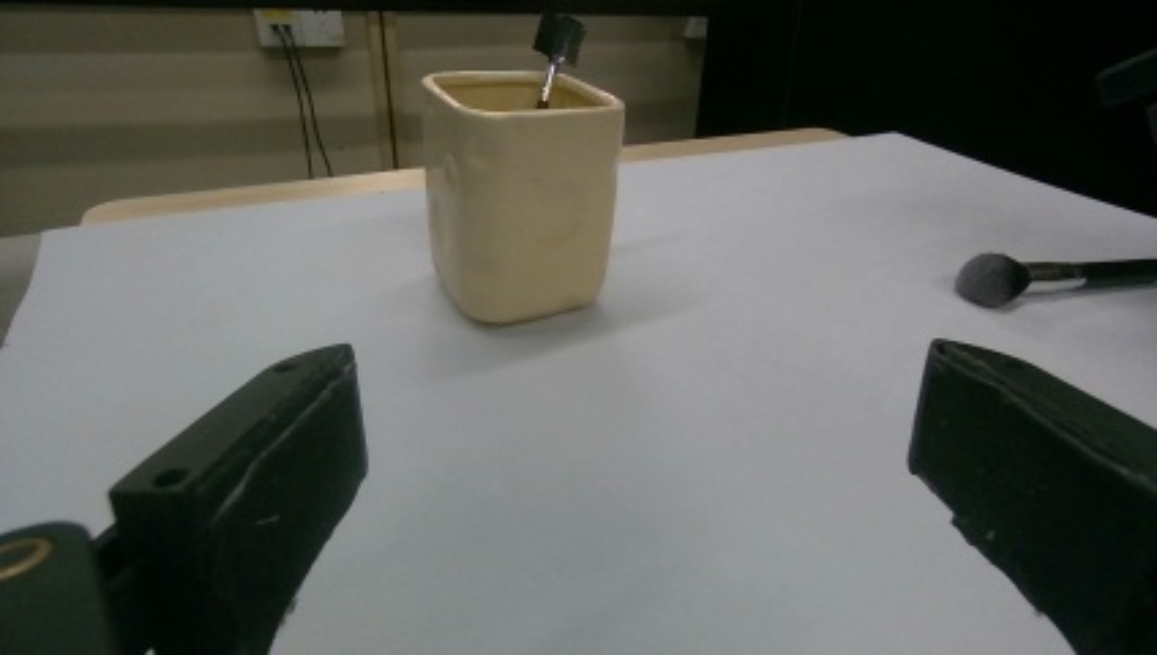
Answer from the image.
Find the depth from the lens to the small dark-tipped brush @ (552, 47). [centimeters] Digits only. 31.1
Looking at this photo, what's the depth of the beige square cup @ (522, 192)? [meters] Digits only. 0.264
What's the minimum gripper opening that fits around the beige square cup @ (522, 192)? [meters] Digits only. 0.092
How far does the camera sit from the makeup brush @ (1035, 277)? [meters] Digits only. 0.367
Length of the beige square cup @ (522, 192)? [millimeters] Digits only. 134
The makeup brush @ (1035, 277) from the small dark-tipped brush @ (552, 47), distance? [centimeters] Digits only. 32.6
